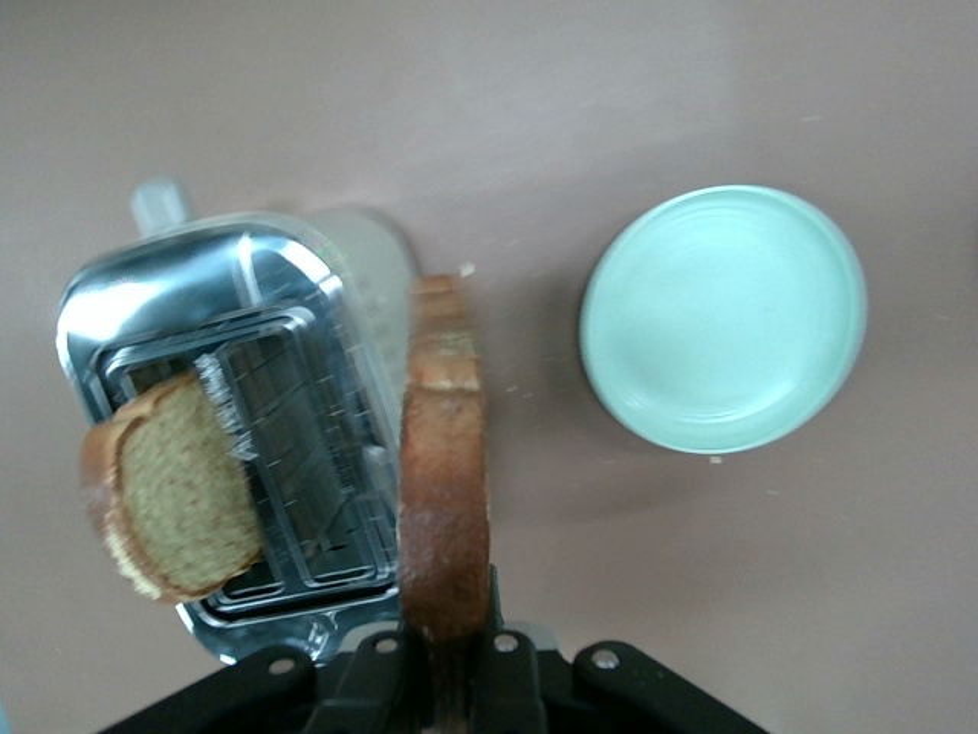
<question>How wide does the blue plate @ <725, 309> measure, in cm? A rough figure will do. Leave out the unit.</question>
<answer>20</answer>
<question>How far into the scene is the bread slice @ <168, 497>, counting from the camera, in cm? A rough figure will do. Leave out the unit.</question>
<answer>28</answer>
